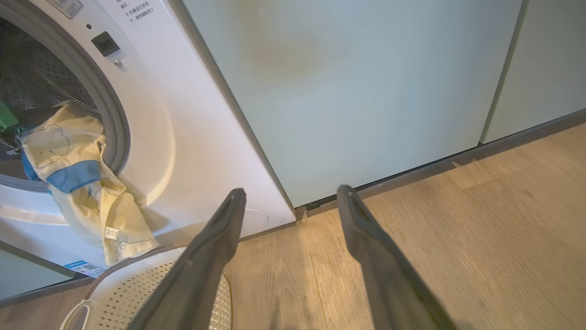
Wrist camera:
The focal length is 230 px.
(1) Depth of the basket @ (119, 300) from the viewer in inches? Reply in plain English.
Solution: Maybe 18.7 inches.
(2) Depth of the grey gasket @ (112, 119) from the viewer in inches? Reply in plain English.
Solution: Maybe 12.2 inches.
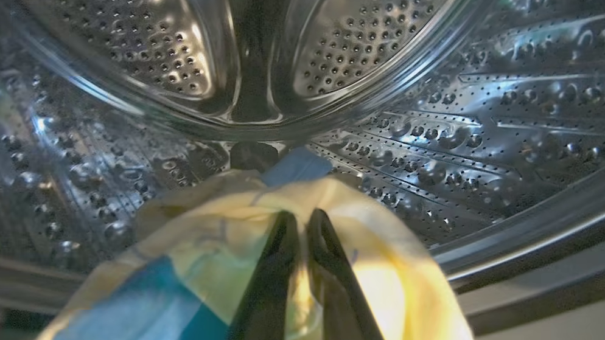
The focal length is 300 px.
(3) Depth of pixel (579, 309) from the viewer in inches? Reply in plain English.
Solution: Maybe 5.0 inches.
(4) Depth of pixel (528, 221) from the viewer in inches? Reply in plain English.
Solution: Maybe 6.2 inches.
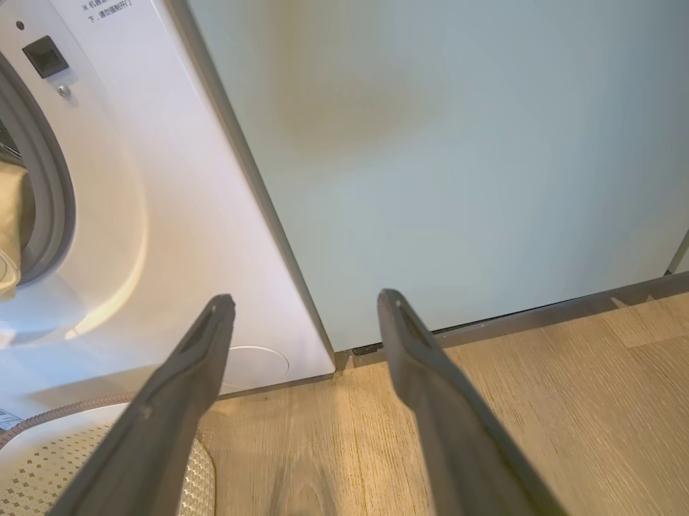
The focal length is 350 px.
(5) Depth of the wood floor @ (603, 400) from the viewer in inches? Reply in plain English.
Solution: Maybe 17.1 inches.
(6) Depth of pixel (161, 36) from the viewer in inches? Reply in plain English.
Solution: Maybe 7.9 inches.
